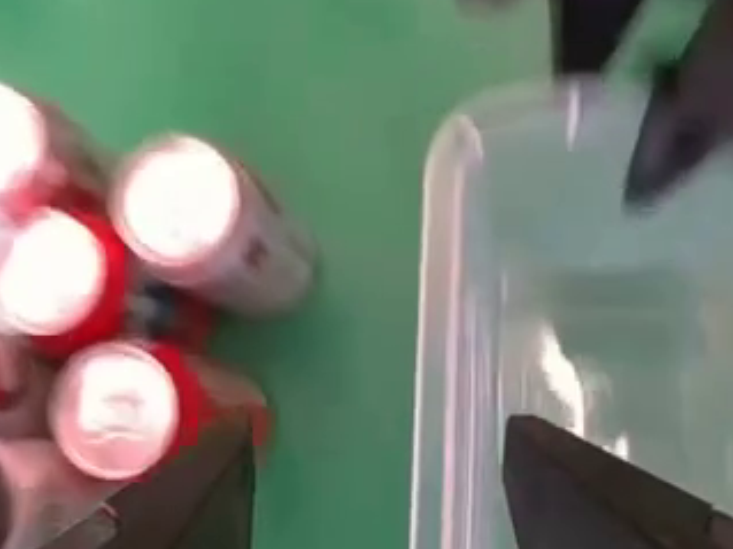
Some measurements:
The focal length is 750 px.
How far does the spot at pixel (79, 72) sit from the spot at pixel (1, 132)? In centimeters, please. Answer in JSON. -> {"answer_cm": 16.6}
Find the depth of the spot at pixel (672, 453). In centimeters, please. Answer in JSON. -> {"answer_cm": 37.4}
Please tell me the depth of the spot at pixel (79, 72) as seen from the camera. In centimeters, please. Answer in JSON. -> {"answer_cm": 48.9}
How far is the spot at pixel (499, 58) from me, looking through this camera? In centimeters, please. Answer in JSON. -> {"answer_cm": 44.3}
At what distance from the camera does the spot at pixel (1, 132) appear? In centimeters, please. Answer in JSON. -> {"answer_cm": 33.9}
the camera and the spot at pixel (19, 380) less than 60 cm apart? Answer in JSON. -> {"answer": true}
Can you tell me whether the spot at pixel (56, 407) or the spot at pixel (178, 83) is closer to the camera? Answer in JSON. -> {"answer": "spot at pixel (56, 407)"}
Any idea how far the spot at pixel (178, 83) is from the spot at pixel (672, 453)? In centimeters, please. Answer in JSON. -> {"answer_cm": 35.8}
